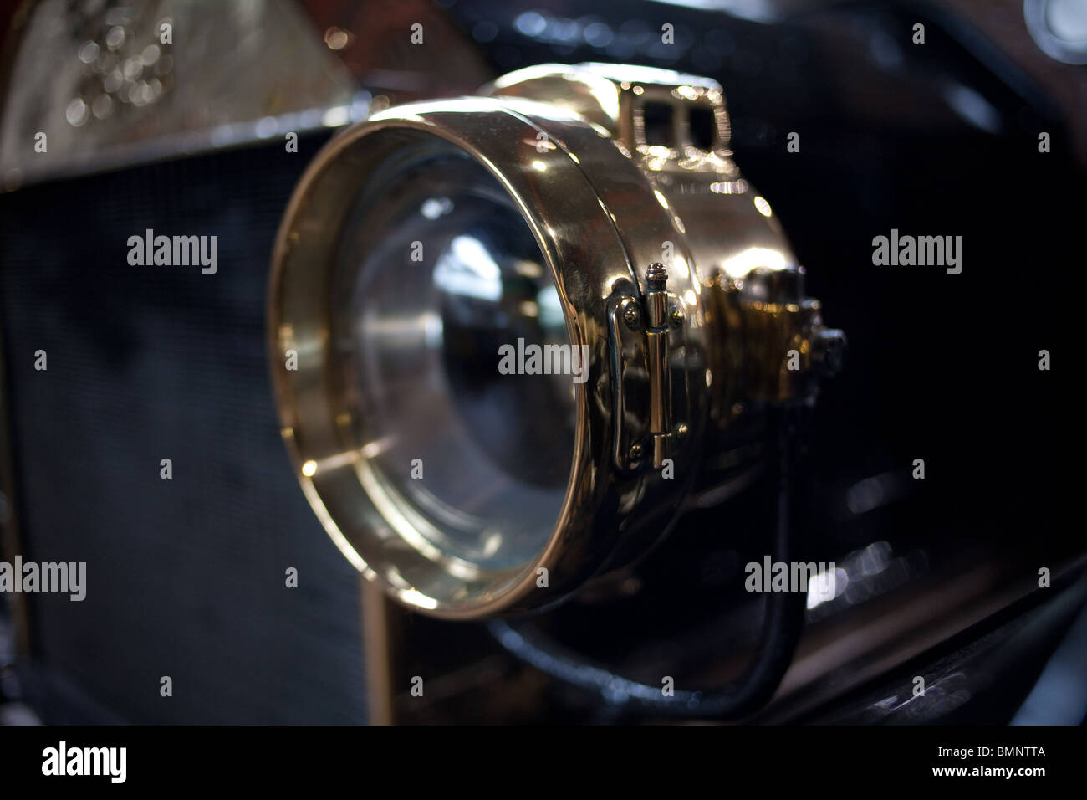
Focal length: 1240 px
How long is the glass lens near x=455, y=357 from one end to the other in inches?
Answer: 7.8 in
